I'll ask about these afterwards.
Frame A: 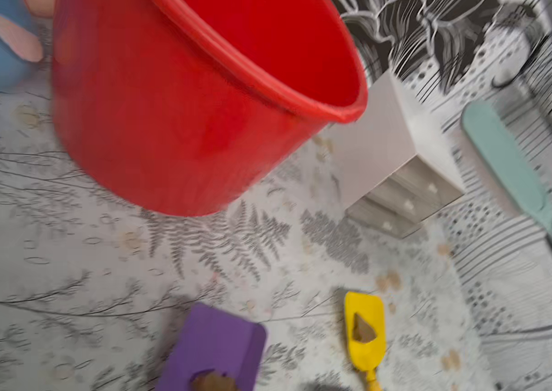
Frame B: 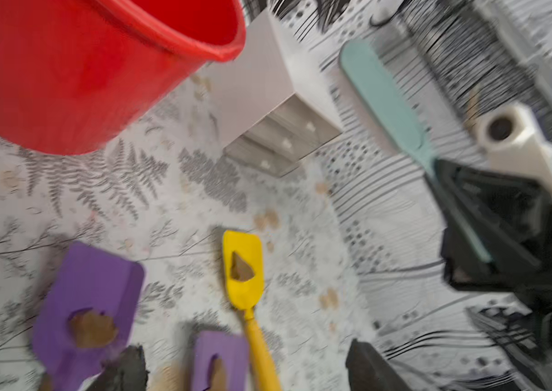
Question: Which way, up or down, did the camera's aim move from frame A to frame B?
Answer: down

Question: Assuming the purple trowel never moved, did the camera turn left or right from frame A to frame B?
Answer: right

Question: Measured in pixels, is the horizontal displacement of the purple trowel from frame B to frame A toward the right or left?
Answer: right

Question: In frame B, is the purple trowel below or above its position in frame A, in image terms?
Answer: above

